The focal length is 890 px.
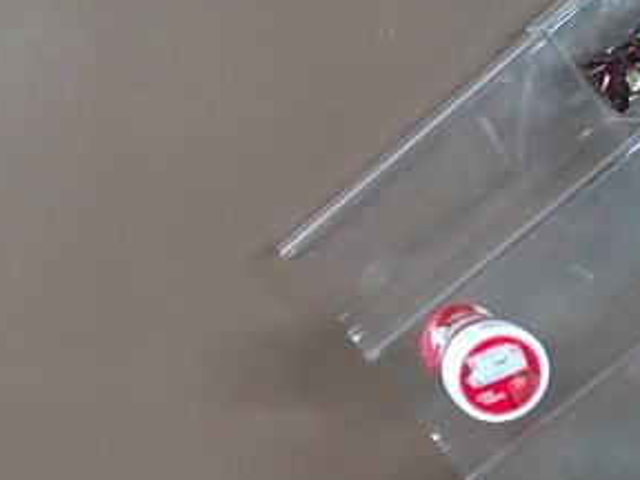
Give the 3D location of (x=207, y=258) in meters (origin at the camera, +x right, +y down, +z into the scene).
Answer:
(-0.078, 0.013, 0.614)

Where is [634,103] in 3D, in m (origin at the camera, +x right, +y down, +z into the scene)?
(0.198, -0.085, 0.603)

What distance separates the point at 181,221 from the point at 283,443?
177mm

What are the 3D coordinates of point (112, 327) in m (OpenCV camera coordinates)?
(-0.147, 0.062, 0.614)

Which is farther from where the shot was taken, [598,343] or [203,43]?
[598,343]

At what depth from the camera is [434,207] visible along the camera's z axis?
0.622 meters

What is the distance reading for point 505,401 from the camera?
1.427 ft

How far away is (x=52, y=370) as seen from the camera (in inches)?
24.15

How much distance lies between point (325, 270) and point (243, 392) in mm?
105

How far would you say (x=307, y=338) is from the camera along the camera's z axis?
626 millimetres

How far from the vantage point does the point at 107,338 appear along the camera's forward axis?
24.18 inches

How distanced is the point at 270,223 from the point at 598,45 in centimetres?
24.0

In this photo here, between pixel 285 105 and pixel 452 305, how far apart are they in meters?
0.192

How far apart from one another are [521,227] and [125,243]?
0.892 ft

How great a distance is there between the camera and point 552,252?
2.083 ft

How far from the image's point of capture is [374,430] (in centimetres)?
63.7

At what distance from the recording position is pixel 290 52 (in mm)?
603

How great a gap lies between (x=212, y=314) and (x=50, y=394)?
13.3 centimetres

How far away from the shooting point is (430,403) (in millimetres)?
632
